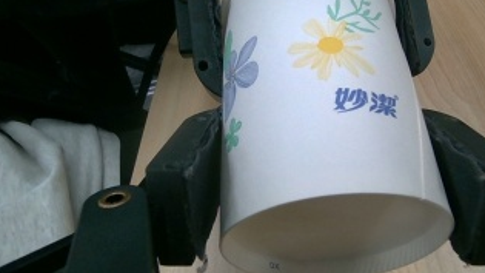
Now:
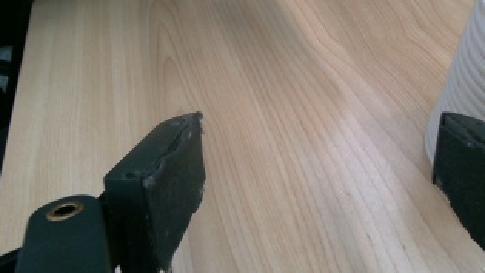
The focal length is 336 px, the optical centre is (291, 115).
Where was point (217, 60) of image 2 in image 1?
hidden
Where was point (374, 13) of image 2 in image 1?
out of view
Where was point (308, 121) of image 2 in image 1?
hidden
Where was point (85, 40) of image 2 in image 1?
hidden
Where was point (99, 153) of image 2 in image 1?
hidden
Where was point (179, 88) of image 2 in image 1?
hidden
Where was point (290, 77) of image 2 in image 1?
hidden
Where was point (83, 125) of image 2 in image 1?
hidden
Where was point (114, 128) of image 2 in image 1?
hidden
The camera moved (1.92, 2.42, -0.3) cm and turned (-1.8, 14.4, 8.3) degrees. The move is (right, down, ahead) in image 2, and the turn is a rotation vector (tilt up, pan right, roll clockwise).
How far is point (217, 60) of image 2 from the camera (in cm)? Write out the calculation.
Same point in image 1: hidden, so can't triangulate
Depth ≈ 26.4 cm
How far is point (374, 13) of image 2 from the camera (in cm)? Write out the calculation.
Same point in image 1: out of view, so can't triangulate
Depth ≈ 27.5 cm
